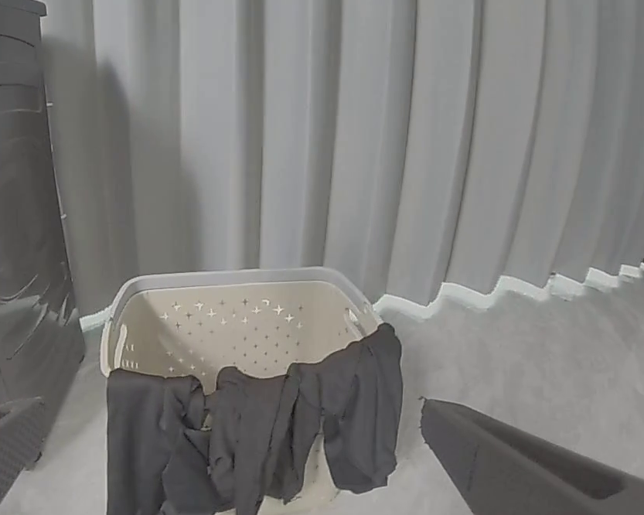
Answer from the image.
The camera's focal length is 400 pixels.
The z-distance from the camera to the surface at (144, 302) is 24.9 inches.
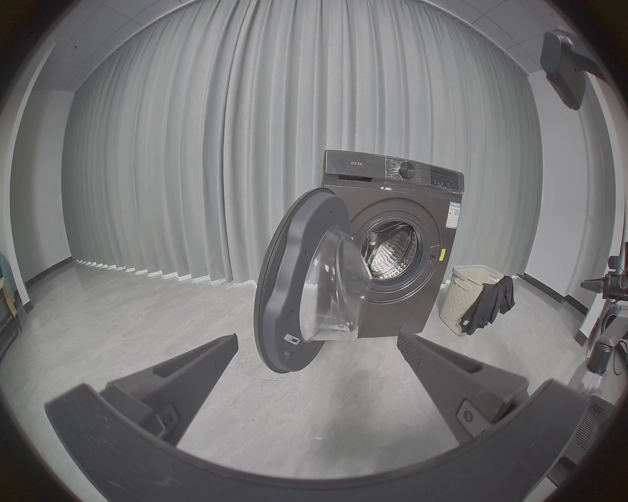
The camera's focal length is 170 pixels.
The z-distance from the camera to the surface at (352, 123) is 36.4 inches.
